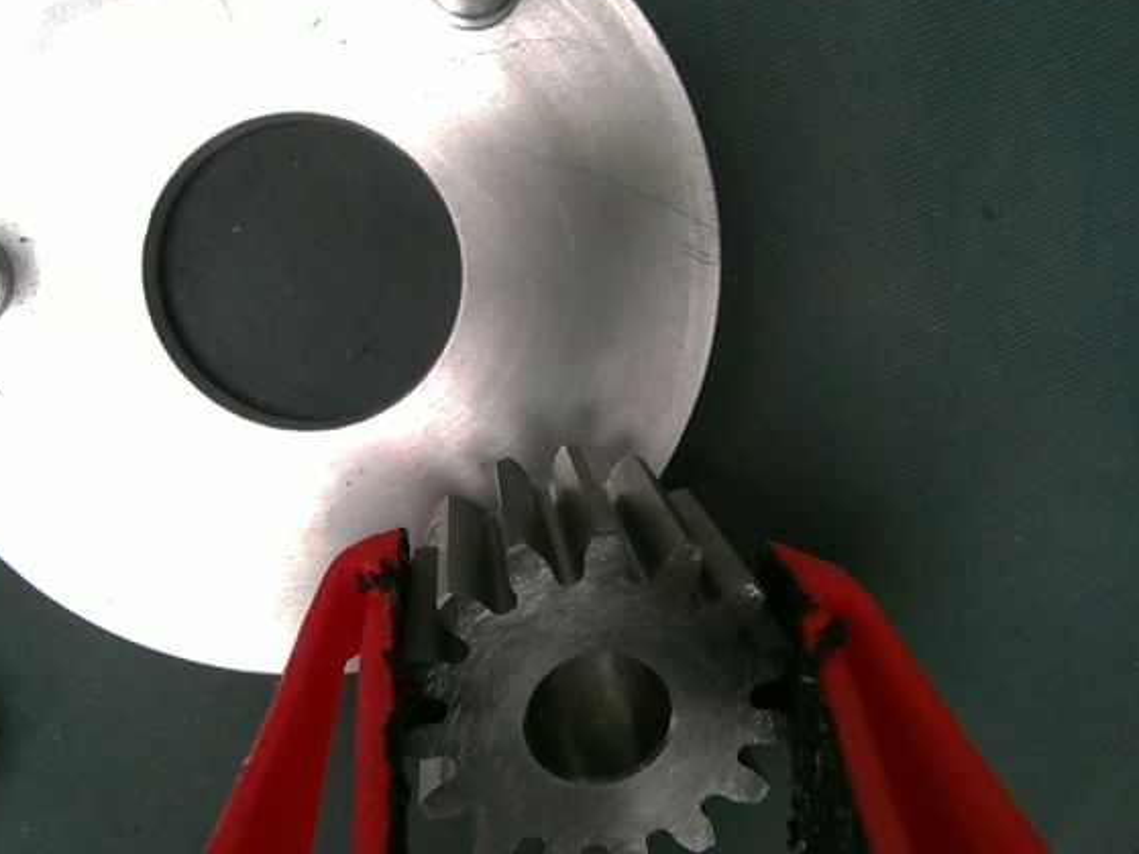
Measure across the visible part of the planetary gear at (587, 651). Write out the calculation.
Real size ~ 3.9 cm
Edge pixels: (406, 651), (785, 651)
Size in pixels = 785 - 406 = 379 px
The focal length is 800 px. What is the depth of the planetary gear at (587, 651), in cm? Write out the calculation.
Depth = focal length * real size / size in pixels = 800 * 3.9 / 379 = 8.2 cm
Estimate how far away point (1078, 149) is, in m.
0.139
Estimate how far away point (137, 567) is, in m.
0.128
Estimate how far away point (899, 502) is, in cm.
14.6
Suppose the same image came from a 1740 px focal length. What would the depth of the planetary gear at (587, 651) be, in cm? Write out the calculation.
Depth = focal length * real size / size in pixels = 1740 * 3.9 / 379 = 17.9 cm
